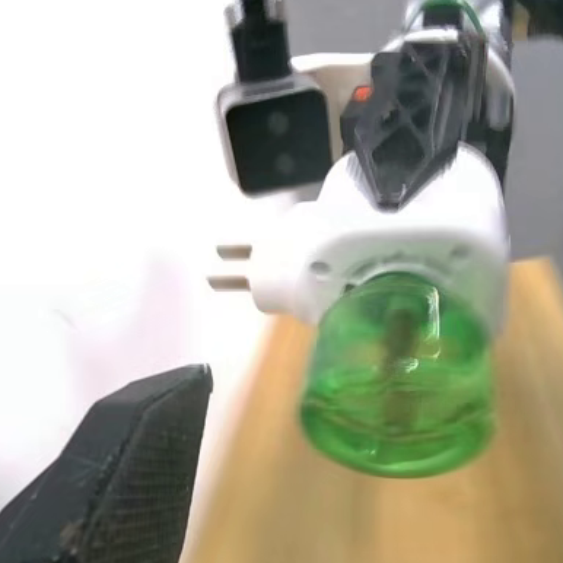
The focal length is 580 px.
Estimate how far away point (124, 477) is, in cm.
6.6
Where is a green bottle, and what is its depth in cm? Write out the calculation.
Pixel: (397, 401)
Edge pixels: (383, 475), (427, 281)
Apparent size = sqrt((427 - 383)^2 + (475 - 281)^2) = 199 px
Real size: about 4.2 cm
Depth = focal length * real size / apparent size = 580 * 4.2 / 199 = 12.2 cm
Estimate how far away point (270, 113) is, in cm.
19.5
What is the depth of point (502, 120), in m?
0.220
